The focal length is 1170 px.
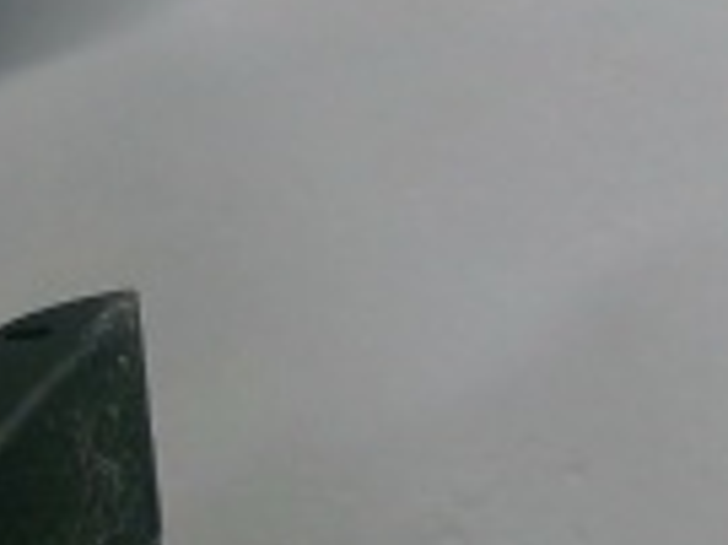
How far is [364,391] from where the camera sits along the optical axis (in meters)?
0.163

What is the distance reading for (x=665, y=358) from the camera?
0.166 m

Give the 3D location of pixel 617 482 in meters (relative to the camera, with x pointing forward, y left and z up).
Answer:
(0.156, -0.035, -0.029)

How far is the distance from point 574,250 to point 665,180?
20 mm

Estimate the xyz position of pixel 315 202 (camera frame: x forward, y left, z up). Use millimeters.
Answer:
(178, 7, 10)

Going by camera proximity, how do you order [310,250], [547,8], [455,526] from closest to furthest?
[455,526] < [310,250] < [547,8]

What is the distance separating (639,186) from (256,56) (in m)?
0.063

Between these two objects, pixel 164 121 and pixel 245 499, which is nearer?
pixel 245 499

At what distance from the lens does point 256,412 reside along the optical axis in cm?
16.1

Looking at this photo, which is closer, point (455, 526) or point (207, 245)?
point (455, 526)

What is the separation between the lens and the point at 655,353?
0.166 meters

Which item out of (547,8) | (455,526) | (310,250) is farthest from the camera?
(547,8)

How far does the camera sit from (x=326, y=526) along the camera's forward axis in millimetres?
153

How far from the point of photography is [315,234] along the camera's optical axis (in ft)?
0.575

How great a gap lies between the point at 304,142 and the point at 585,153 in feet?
0.142

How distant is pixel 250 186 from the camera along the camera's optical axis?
17.9 cm

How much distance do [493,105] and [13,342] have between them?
106 mm

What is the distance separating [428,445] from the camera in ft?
0.521

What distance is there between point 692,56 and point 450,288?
61 millimetres

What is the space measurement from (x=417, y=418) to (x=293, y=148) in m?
0.048

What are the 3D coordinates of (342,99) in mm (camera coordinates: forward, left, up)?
(188, 3, 26)

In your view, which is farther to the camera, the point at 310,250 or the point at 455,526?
the point at 310,250

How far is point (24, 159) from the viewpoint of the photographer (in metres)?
0.181
